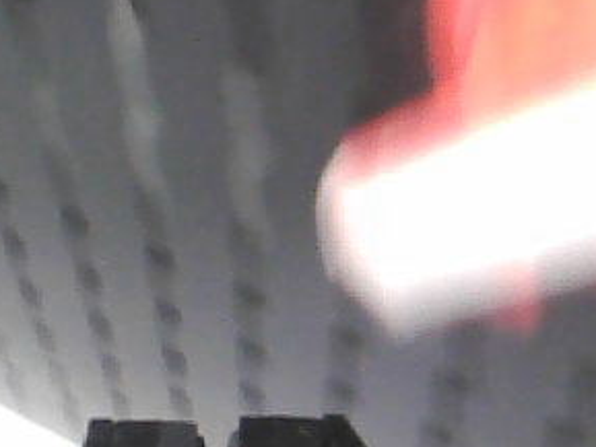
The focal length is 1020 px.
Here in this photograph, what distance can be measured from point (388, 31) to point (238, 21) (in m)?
0.021

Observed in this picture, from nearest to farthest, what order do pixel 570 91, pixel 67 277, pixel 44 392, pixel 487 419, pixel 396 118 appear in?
1. pixel 570 91
2. pixel 396 118
3. pixel 487 419
4. pixel 67 277
5. pixel 44 392

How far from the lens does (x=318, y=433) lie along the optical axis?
0.328ft

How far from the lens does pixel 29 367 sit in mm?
240

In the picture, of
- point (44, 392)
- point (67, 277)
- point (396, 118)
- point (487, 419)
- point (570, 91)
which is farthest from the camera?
point (44, 392)

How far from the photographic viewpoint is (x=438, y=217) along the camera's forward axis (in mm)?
141

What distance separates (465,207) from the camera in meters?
0.138

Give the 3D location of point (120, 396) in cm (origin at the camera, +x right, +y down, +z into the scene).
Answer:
(-4.0, 3.9, 22.7)

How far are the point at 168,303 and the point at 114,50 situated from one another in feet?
0.191

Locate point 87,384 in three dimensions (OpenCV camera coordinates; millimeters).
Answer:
(-48, 37, 231)

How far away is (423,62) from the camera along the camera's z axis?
13.9 centimetres

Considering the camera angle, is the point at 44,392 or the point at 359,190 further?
the point at 44,392

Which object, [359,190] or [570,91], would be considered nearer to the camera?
[570,91]

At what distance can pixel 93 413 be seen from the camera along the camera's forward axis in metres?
0.239

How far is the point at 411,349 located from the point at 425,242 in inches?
1.21

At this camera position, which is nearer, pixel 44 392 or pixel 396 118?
pixel 396 118

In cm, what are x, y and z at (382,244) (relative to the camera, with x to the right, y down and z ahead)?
(1.2, 0.3, 14.7)

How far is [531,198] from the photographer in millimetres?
132

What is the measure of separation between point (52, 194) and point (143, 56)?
0.046m

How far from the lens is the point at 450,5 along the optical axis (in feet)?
0.427

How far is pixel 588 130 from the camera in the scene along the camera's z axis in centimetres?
12.3

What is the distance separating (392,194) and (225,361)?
0.221 ft

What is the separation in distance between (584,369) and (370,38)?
0.060m
